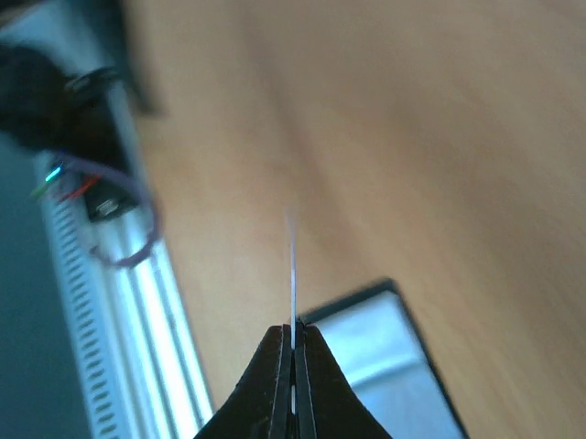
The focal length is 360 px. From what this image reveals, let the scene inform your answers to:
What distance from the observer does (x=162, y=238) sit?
0.398 meters

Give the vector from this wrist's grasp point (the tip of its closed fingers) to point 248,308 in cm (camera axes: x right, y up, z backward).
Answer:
(-4.2, -5.8, -26.3)

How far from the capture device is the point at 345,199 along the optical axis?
363 millimetres

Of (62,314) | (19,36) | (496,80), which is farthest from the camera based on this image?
(19,36)

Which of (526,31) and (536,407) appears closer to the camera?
(536,407)

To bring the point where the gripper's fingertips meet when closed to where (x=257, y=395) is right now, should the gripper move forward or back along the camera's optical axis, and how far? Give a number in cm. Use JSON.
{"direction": "back", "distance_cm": 3.6}

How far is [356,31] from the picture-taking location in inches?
15.94

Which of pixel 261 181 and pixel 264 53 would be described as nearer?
pixel 261 181

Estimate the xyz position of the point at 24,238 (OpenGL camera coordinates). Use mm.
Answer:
(-326, -26, -436)

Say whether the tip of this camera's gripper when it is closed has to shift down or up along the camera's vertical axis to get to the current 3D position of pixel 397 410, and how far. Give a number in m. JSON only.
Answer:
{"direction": "down", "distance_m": 0.127}

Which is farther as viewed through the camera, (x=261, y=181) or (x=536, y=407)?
(x=261, y=181)

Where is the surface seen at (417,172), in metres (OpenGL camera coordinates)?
(0.125, 0.044, -0.354)

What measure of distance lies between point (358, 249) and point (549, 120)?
0.218 meters

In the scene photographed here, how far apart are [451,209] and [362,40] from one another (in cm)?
21.3

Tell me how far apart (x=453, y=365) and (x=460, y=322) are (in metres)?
0.037

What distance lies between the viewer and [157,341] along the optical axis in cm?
37.1

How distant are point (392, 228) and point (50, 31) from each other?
21.57 inches

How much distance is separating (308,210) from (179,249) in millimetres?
147

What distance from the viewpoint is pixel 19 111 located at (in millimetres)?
309

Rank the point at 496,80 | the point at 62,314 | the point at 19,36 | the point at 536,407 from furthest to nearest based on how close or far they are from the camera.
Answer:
the point at 19,36, the point at 62,314, the point at 496,80, the point at 536,407

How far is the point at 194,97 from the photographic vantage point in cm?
43.3

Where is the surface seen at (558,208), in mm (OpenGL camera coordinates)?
(240, 7, -318)

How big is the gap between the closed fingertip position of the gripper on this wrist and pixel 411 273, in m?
0.263

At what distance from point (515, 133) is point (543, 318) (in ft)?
0.562

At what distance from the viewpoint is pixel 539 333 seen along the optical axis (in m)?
0.299

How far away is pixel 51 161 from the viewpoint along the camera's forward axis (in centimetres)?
45.5

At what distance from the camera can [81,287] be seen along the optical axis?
1.323 ft
